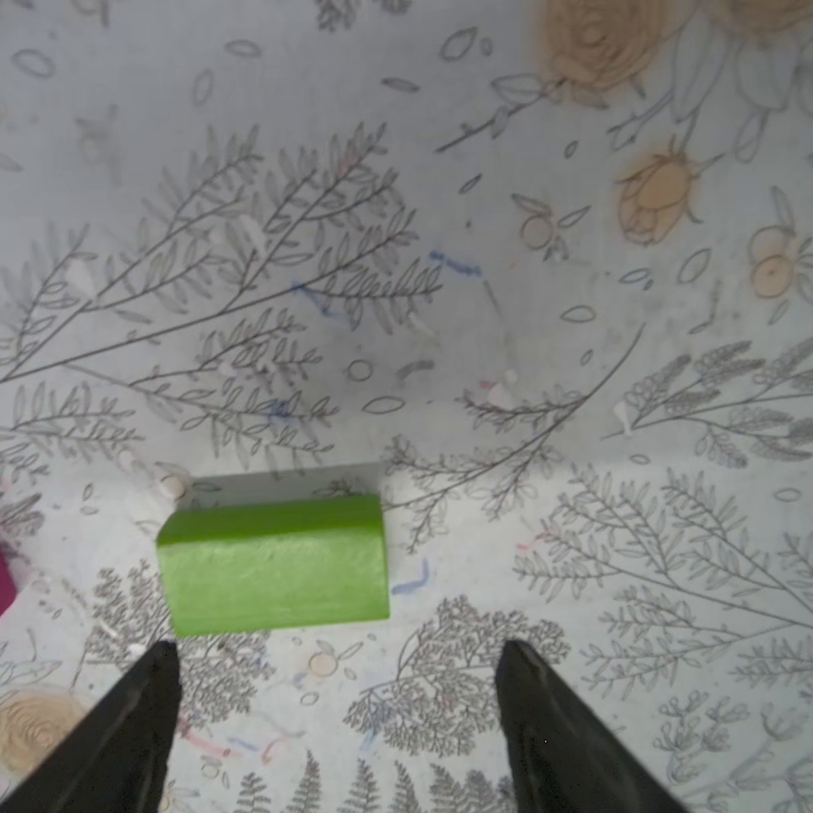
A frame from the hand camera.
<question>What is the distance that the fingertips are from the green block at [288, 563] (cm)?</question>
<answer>3.1</answer>
